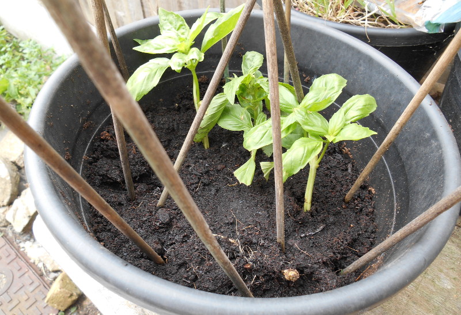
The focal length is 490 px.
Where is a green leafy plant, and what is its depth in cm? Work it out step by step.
Pixel: (181, 49)
Endpoints: (130, 92), (242, 4)
Size in the image = √((242 - 130)² + (92 - 4)²) = 142 px
Real size ≈ 13.2 cm
Distance = focal length · real size / size in the image = 490 · 13.2 / 142 = 45.5 cm
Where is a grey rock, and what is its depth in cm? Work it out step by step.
Pixel: (22, 212)
Endpoints: (17, 231), (29, 188)
Size in the image = √((29 - 17)² + (231 - 188)²) = 45 px
Real size ≈ 6.6 cm
Distance = focal length · real size / size in the image = 490 · 6.6 / 45 = 71.9 cm
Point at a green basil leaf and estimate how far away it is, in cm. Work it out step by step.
Pixel: (211, 116)
Endpoints: (196, 141), (223, 93)
Size in the image = √((223 - 196)² + (141 - 93)²) = 55 px
Real size ≈ 5.5 cm
Distance = focal length · real size / size in the image = 490 · 5.5 / 55 = 49.0 cm
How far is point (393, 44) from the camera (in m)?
0.584
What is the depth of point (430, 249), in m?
0.351
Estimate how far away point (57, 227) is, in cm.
35.9
